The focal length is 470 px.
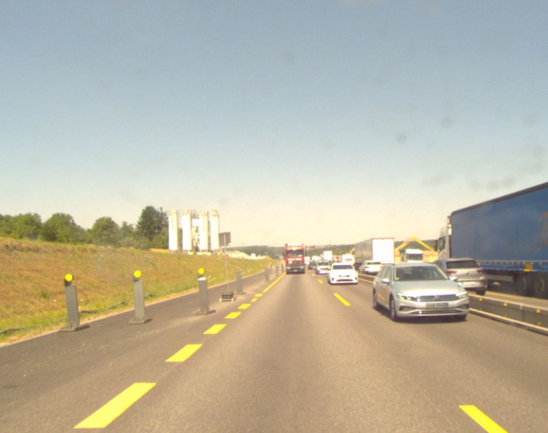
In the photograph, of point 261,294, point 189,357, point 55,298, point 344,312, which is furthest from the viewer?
point 261,294

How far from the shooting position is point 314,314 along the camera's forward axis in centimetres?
1425

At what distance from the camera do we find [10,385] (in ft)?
22.8

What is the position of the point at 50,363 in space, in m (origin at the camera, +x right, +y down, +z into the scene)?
(-4.06, 2.70, 8.51)

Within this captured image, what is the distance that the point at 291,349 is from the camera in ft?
28.8

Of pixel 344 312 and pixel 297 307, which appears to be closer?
pixel 344 312

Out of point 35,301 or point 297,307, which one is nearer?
point 297,307

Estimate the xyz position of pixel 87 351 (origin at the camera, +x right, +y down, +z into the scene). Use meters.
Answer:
(-3.84, 2.82, 9.64)

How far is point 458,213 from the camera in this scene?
24.2 metres

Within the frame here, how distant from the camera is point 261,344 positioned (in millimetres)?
9485

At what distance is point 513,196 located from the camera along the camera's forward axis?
18140mm

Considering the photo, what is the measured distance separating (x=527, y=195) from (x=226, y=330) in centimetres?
1223

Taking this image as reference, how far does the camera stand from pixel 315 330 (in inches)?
436

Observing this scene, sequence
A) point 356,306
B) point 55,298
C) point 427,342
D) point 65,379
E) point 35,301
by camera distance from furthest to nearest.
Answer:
point 55,298
point 35,301
point 356,306
point 427,342
point 65,379

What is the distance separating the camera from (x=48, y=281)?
21.5m

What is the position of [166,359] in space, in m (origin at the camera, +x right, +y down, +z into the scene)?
(-1.90, 2.59, 8.28)

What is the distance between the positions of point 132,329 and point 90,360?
403 cm

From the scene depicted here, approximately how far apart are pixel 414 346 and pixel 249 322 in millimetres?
5684

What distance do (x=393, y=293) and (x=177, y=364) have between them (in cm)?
657

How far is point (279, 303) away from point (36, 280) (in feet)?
35.3

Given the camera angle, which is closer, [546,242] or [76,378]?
[76,378]

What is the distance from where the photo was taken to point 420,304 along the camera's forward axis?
1210 cm

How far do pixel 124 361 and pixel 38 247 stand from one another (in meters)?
19.6
